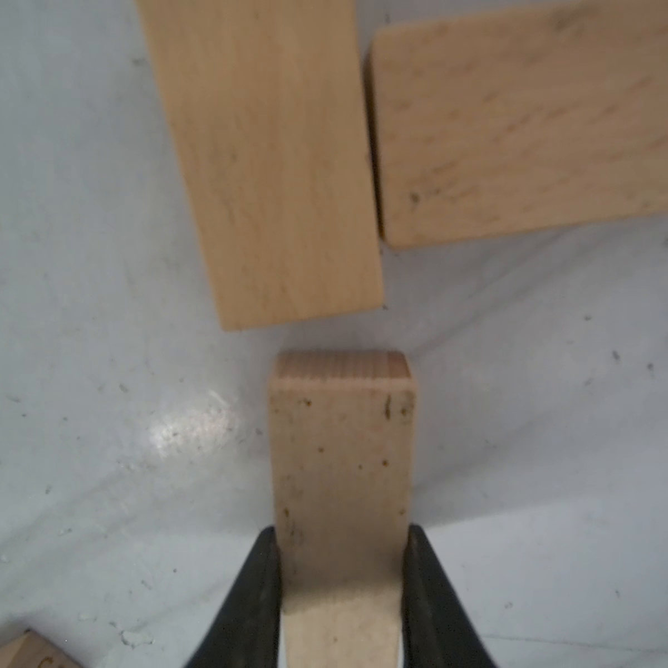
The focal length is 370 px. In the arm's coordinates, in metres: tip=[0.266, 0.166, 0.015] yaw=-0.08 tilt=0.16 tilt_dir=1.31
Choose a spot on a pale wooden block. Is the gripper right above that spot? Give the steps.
Pale wooden block: pixel (339, 397)
Going straight down, the gripper lands at: (344, 547)
Gap right in the picture ≈ -0.002 m
Gap up in the picture ≈ 0.044 m
Picture right, in the arm's axes = (cos(yaw), sin(yaw)) = (cos(-0.08), sin(-0.08)) = (0.997, -0.080)
Picture up, in the arm's axes = (-sin(yaw), cos(yaw)) = (0.080, 0.997)
Move = gap right × picture right + gap up × picture up = -0.002 × (0.997, -0.080) + 0.044 × (0.080, 0.997) = (0.002, 0.044) m
Target = tip + move = (0.266, 0.166) + (0.002, 0.044) = (0.268, 0.210) m
Length of the move = √(0.002² + 0.044²) = 0.044 m
Lined up (within 0.02 m)? 0.044 ≥ 0.02, so no
